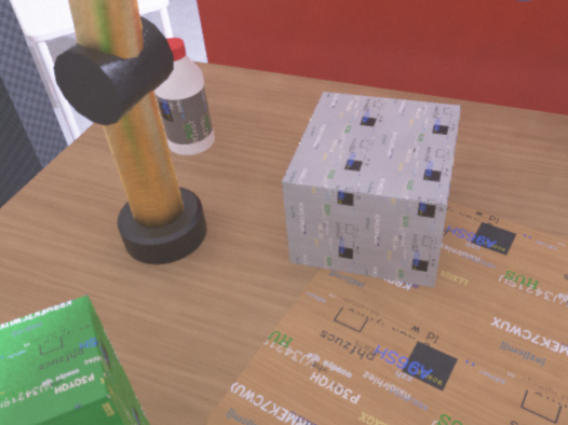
I'd like the distance from the camera to the surface at 137,250. Answer in cm. 53.7 centimetres.
Which is at less depth: the bottle @ 185,105 or the box @ 372,187? The box.
How far off is the surface at 310,400 from whoever took this picture, in cm? 43.7 centimetres.
How far away from the viewer does the surface at 31,145 sit, in cm? 144.0 centimetres.
